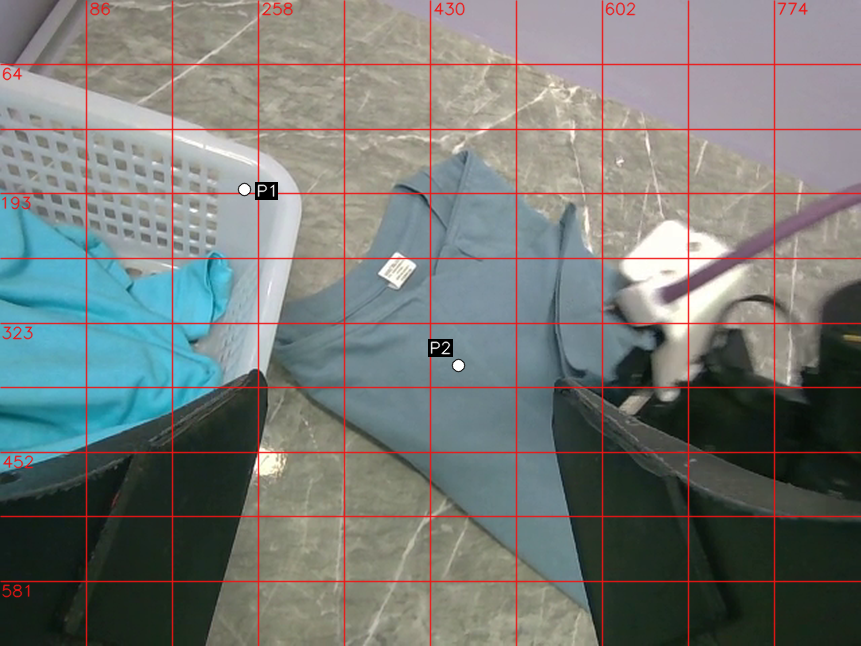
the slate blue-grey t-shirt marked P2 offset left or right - right: 2.7 cm
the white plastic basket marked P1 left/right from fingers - left: 10.4 cm
